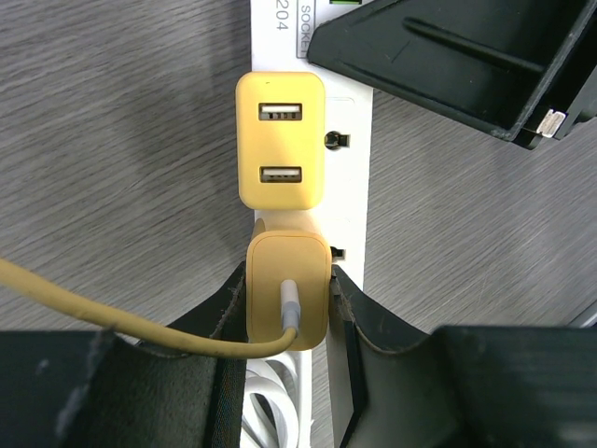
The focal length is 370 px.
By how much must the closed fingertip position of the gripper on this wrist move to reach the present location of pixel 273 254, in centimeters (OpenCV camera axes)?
(-0.5, -0.9, -3.2)

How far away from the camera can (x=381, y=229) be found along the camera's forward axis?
0.737 ft

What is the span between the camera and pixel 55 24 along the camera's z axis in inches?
5.38

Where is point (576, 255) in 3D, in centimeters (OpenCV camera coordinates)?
(24.9, 2.6, 32.5)

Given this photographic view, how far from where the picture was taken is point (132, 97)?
0.153 metres

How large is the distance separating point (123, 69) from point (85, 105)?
2.1 cm

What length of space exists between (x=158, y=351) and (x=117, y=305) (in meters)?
0.123

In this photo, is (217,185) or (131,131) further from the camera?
(217,185)

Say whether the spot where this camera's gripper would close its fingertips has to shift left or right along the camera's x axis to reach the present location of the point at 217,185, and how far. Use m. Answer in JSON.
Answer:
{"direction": "left", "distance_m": 0.036}

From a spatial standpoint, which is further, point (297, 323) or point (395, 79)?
point (395, 79)

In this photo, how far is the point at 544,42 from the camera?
12.0 centimetres

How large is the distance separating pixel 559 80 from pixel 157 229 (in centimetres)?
17.0

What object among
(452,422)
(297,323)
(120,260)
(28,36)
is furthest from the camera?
(120,260)

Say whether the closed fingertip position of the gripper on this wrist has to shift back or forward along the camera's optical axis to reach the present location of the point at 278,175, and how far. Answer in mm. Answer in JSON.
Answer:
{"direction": "back", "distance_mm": 29}

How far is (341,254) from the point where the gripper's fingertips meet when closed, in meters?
0.027

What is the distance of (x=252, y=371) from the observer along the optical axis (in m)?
0.190

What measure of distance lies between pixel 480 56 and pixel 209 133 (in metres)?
0.115

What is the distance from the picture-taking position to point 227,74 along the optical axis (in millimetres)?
166

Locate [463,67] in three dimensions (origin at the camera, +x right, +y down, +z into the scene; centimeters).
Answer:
(5.9, -5.7, 13.0)

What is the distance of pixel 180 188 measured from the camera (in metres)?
0.169

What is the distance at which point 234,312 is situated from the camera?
9.7 centimetres

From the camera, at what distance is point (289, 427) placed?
0.649 feet

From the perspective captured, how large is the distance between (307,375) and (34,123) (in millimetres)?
173

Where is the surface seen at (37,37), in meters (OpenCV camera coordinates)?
(-0.098, -0.070, 0.135)

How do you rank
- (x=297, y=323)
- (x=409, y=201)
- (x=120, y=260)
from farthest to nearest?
(x=409, y=201) → (x=120, y=260) → (x=297, y=323)

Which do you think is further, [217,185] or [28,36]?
[217,185]

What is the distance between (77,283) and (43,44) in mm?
97
